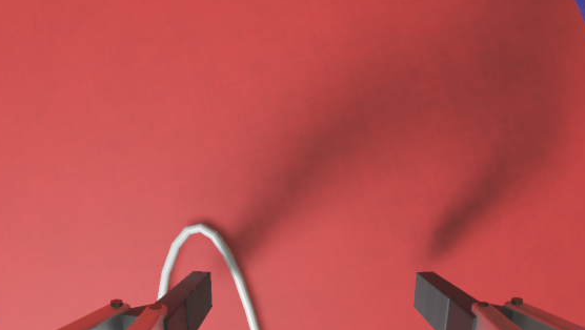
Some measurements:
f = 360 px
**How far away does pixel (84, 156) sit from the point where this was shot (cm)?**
18.9

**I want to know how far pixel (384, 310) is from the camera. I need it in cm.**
19.1

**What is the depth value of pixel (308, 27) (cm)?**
19.8

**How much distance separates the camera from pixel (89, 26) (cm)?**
19.3

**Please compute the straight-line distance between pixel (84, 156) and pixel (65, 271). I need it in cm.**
7.2

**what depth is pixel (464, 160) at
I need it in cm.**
19.7

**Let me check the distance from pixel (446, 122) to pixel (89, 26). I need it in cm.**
22.7

